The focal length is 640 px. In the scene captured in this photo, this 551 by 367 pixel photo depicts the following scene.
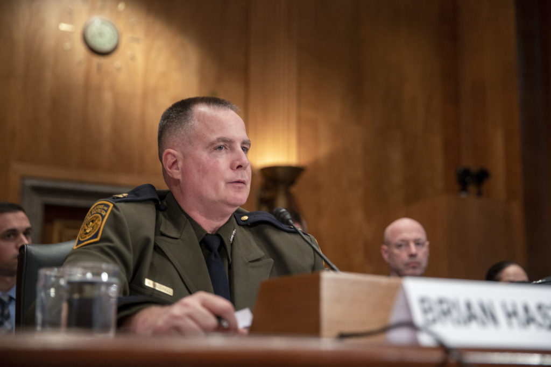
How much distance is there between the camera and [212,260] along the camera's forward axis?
1.78 metres

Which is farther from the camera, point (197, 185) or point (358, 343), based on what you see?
point (197, 185)

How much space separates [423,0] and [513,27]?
1.02m

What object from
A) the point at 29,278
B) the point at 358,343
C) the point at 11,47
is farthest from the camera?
the point at 11,47

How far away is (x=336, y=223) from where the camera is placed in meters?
6.00

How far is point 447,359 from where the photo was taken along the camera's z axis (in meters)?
0.72

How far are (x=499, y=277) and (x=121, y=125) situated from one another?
10.4 ft

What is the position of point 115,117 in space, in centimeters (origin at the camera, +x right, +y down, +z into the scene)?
(-132, -54, 530)

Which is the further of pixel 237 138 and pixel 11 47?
pixel 11 47

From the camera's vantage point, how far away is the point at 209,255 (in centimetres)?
182

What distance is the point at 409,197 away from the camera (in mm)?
6281

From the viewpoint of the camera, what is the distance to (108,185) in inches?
204

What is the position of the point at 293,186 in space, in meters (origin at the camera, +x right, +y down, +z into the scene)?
(0.17, 0.03, 5.88)

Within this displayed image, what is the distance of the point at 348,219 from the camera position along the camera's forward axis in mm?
6047

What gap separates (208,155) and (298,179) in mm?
3994

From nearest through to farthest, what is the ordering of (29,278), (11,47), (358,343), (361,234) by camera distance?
(358,343)
(29,278)
(11,47)
(361,234)

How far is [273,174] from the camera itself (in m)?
5.62

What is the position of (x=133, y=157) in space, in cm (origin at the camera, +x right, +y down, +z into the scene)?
(-118, -22, 533)

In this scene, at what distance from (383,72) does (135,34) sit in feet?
8.12

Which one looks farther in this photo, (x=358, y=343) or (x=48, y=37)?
(x=48, y=37)

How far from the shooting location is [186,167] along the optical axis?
1.97m

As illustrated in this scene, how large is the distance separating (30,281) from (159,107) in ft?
12.4

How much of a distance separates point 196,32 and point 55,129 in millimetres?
1542
